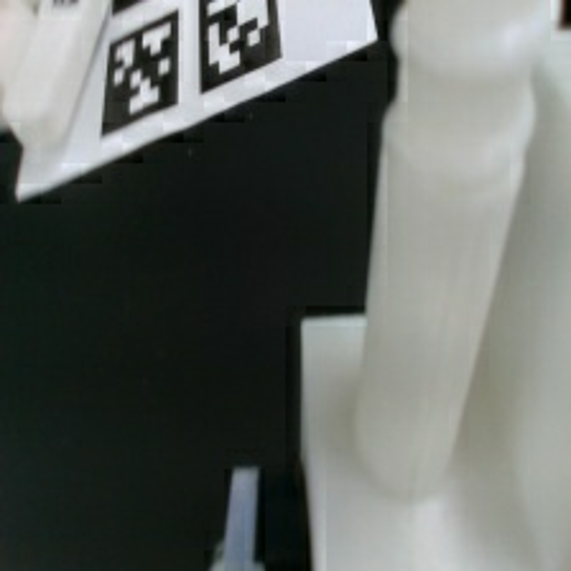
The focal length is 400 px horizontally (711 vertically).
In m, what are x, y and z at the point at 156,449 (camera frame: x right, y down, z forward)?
(-0.056, 0.040, 0.169)

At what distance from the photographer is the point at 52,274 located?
211 millimetres

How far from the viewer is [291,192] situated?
0.635 feet

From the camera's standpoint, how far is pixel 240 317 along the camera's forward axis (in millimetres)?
180

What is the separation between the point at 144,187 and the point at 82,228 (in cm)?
3.5

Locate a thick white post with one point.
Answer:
[460,256]

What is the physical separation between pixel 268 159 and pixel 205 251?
41 mm

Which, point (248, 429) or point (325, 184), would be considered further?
point (325, 184)

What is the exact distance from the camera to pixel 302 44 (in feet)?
0.724

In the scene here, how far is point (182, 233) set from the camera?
20.1cm

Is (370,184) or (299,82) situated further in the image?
(299,82)

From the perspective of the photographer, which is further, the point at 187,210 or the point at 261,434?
the point at 187,210

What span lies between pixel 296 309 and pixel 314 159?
0.154 ft

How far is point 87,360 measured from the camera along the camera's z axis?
7.49 inches

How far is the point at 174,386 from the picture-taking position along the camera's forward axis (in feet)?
0.579

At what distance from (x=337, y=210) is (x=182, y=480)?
3.70 inches

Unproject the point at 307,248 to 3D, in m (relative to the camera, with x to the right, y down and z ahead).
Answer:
(0.008, -0.008, 0.182)

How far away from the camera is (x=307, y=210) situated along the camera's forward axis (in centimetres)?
18.8
